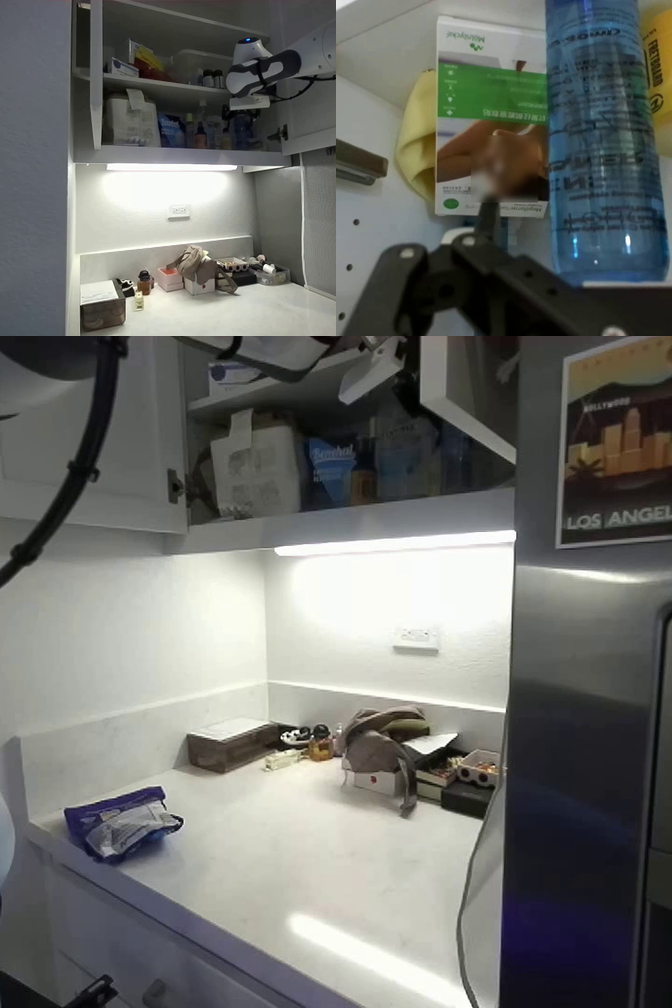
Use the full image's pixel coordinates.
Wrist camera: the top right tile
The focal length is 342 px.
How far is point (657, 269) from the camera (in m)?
0.124
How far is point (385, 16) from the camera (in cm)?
19.8
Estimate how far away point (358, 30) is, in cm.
20.8
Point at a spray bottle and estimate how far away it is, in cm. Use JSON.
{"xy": [606, 139], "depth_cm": 13.5}
